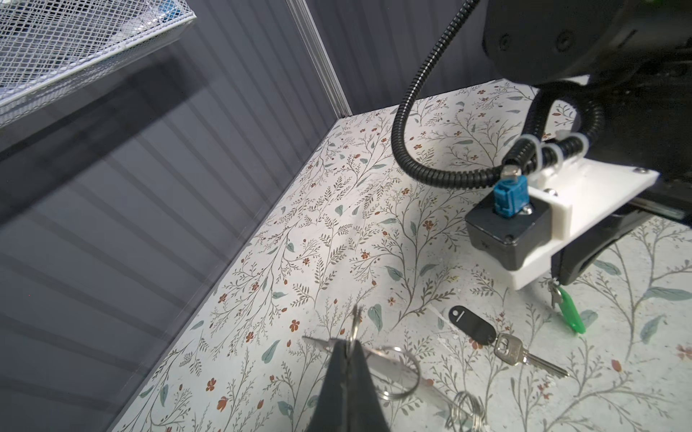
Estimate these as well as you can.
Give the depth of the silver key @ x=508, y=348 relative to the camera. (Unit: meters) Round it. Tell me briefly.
0.23 m or so.

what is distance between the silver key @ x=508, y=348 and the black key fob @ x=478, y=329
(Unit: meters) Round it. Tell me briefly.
They're about 0.03 m apart.

